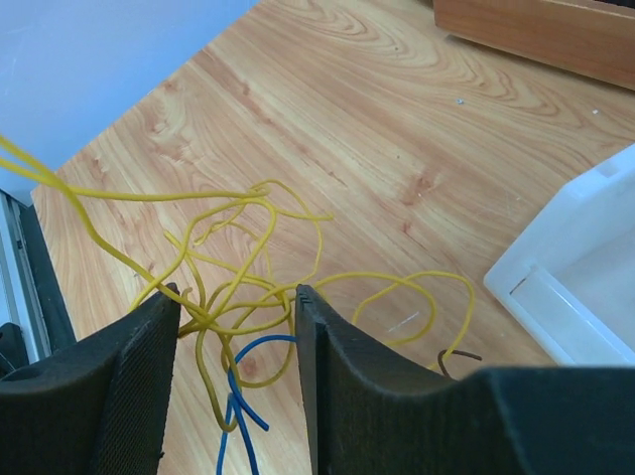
Distance from the claw tips to the white bin located at column 576, row 311 is estimated at 15.5 centimetres.
